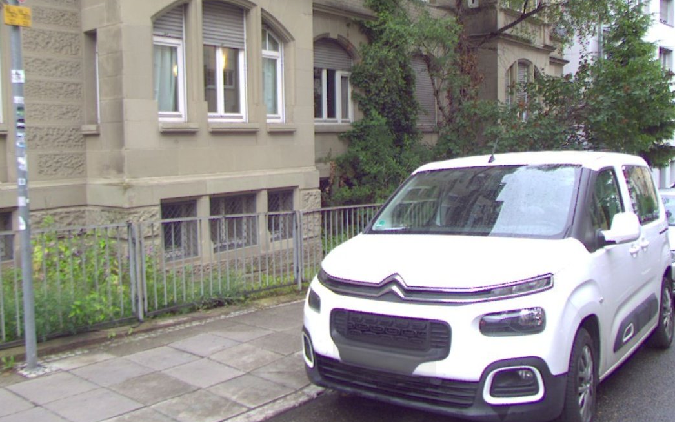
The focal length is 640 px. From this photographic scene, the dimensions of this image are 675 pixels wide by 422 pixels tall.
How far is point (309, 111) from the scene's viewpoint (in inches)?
544

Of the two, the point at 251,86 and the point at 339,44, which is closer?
the point at 251,86

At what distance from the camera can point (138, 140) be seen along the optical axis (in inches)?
344

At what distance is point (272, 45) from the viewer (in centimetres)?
1137

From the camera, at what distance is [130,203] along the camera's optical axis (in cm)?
864

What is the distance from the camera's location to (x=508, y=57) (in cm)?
1884

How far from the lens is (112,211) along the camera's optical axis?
8.78 m

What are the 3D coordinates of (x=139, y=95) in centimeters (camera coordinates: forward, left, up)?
(871, 279, 155)

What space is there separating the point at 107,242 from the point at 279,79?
6.29 meters

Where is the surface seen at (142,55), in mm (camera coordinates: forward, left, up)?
(8721, 2742, 2101)

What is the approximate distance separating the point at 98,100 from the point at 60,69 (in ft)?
2.21

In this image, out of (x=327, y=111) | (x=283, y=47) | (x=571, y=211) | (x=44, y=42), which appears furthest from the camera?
(x=327, y=111)

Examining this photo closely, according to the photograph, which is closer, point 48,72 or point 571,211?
point 571,211

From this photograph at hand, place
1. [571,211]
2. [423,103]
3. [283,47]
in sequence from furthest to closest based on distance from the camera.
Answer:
1. [423,103]
2. [283,47]
3. [571,211]

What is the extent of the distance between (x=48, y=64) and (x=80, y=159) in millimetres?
1377

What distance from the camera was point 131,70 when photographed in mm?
8585

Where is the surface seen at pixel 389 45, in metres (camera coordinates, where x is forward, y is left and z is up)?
(12.91, -1.02, 3.20)

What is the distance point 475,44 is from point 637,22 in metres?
15.6

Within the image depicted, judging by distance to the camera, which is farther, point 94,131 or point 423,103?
point 423,103

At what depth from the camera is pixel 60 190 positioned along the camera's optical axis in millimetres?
8792

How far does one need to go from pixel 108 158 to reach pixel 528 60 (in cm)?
1524

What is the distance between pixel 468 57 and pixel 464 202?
9.18 m

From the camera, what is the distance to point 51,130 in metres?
8.71
